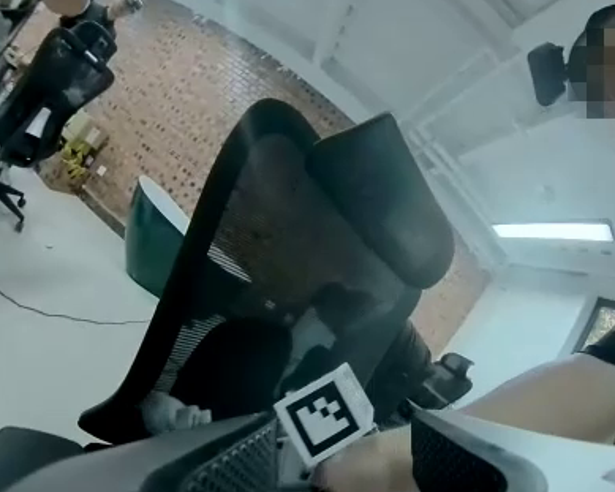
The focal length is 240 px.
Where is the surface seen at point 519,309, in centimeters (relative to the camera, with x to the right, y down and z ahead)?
(245.6, 62.9, 206.0)

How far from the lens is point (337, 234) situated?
15.12 inches

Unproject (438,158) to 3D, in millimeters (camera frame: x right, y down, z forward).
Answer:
(1320, -965, 2274)

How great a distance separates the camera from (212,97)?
2.386 meters

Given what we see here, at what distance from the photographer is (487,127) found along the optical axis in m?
1.770

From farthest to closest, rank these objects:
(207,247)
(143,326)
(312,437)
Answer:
(143,326) > (207,247) > (312,437)

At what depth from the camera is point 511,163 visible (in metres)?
1.757

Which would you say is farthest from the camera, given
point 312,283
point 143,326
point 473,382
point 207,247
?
point 473,382

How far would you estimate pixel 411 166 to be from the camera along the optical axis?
390 millimetres

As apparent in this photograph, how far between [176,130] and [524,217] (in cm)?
375.2

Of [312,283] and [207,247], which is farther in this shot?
[312,283]

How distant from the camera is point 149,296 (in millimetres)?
1695

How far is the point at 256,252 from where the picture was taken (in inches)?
12.79

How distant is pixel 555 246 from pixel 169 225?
3722 mm

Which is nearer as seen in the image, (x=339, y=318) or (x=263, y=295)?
(x=263, y=295)

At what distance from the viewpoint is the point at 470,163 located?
2.127 metres

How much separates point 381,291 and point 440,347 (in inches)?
119.18

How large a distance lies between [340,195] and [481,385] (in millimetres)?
2753

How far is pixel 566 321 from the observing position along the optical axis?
1.450m

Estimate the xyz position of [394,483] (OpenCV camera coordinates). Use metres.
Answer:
(0.073, 0.215, 0.141)

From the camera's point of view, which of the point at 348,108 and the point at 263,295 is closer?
the point at 263,295

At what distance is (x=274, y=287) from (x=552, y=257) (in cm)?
327.8

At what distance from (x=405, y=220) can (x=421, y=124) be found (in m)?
2.230
